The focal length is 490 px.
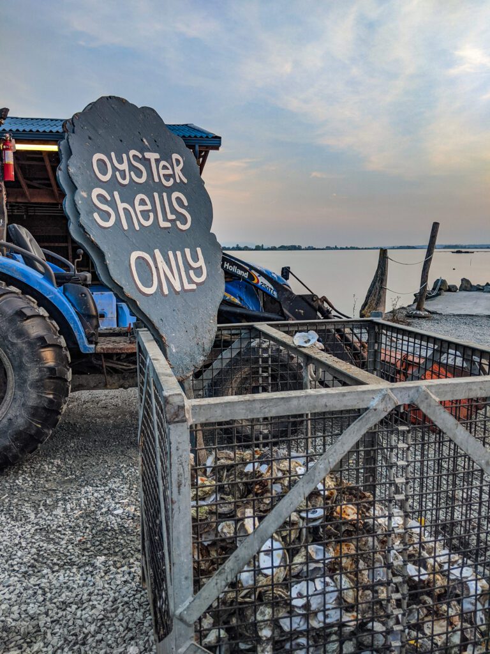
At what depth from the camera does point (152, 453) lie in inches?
75.2

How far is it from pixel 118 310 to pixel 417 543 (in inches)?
187

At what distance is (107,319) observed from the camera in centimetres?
568

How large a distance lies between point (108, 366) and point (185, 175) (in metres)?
2.21

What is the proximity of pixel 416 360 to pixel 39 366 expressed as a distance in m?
3.36

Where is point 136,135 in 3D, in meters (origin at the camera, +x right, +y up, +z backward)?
(-0.56, 0.99, -2.52)

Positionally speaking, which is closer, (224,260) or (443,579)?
(443,579)

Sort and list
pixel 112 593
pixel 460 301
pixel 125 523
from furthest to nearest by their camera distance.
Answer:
1. pixel 460 301
2. pixel 125 523
3. pixel 112 593

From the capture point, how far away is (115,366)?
14.3ft

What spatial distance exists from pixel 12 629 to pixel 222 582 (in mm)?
1394

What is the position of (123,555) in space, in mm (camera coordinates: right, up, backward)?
(-695, -1304, -2783)

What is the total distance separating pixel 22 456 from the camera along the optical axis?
3729 millimetres

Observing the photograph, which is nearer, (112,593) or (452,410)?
(112,593)

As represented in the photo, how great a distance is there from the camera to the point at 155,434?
5.29ft

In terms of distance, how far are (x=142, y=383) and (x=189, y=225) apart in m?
0.92

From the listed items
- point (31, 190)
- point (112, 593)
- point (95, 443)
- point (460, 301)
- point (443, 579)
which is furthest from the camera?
point (460, 301)

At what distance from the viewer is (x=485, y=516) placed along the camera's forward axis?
1.68 m

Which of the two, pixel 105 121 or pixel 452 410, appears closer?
pixel 105 121

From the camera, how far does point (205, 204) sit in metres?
2.84

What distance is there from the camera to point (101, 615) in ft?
7.47

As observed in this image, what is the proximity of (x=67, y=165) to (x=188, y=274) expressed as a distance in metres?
0.83

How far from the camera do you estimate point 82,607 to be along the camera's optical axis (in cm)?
233

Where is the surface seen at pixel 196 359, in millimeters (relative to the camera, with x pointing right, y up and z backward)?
(-258, -176, -2611)
